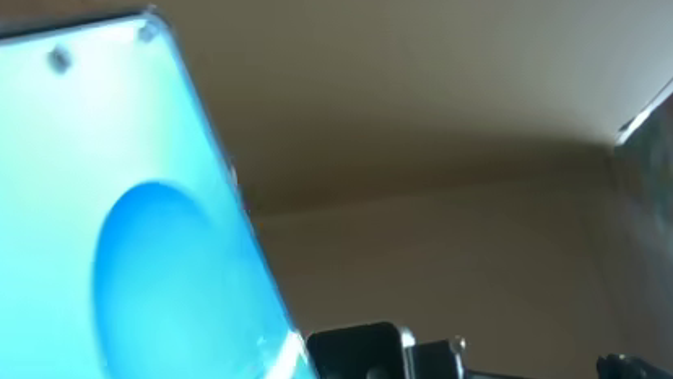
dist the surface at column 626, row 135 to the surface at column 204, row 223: 103.1 cm
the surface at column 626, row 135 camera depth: 95.1 cm
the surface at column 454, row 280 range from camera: 94.7 cm
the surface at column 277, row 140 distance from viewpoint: 75.6 cm
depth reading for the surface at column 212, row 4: 49.8 cm
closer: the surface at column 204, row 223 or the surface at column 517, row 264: The surface at column 204, row 223
